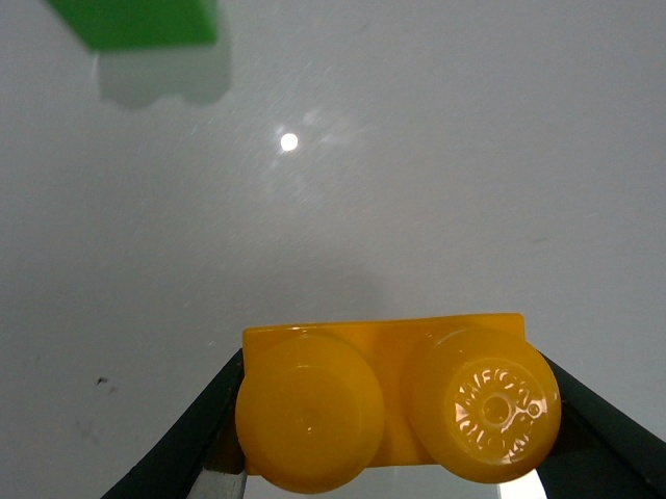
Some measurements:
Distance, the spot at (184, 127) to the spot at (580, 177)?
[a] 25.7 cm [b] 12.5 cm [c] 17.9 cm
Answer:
[c]
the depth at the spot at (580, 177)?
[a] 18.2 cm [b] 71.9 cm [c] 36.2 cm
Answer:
[a]
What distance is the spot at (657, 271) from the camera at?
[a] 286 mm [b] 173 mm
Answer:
[b]
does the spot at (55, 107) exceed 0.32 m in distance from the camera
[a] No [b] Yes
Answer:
[a]
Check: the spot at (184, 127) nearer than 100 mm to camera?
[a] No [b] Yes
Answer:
[a]
